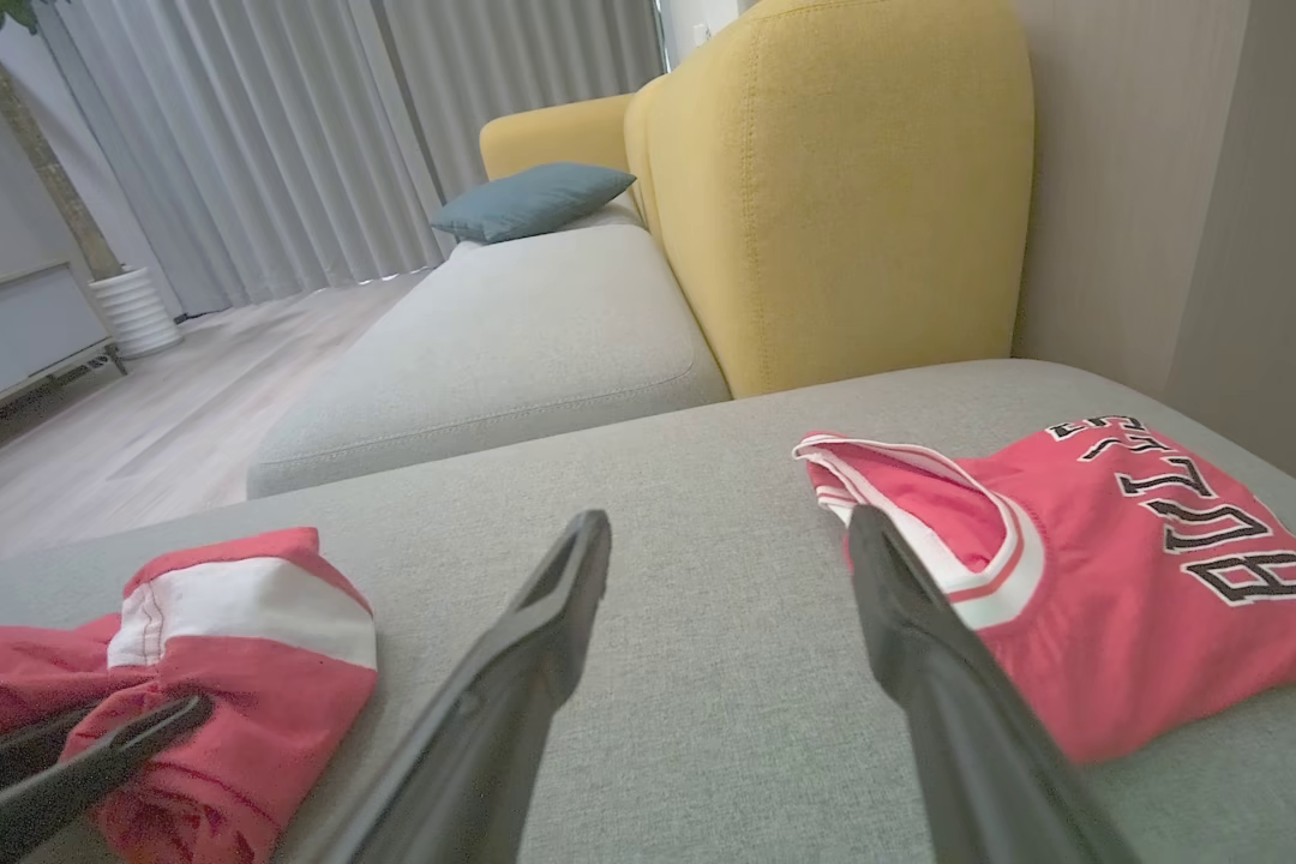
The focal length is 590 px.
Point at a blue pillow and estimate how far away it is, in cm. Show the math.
Position in the image: (514, 208)
Edge pixels: (447, 231), (622, 171)
Size in pixels = sqrt((622 - 447)^2 + (231 - 171)^2) = 185 px
Physical size: about 53.1 cm
Distance from the camera = focal length * physical size / size in pixels = 590 * 53.1 / 185 = 169.3 cm
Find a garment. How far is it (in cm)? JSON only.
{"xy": [1149, 604], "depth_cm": 21.5}
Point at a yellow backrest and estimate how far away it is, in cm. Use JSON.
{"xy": [829, 142], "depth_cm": 50.9}
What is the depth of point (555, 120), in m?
2.495
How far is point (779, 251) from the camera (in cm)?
55.6
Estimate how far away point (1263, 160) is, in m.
0.404
